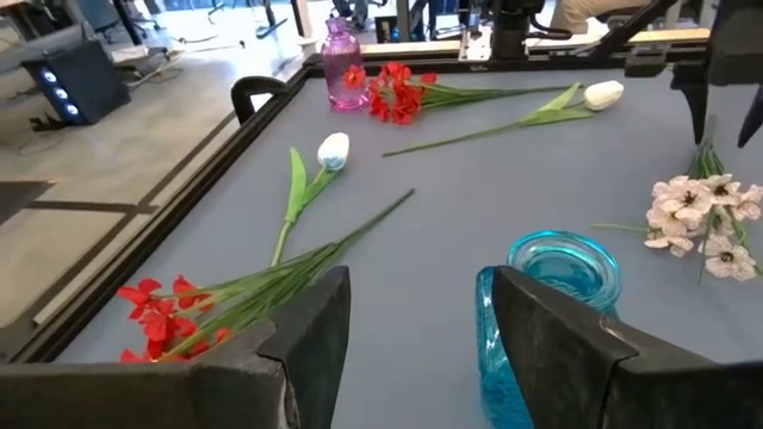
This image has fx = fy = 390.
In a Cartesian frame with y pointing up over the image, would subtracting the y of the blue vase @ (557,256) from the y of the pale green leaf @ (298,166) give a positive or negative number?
positive

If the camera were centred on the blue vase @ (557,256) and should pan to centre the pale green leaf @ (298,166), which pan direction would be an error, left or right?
right

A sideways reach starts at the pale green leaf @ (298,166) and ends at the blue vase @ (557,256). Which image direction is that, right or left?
right

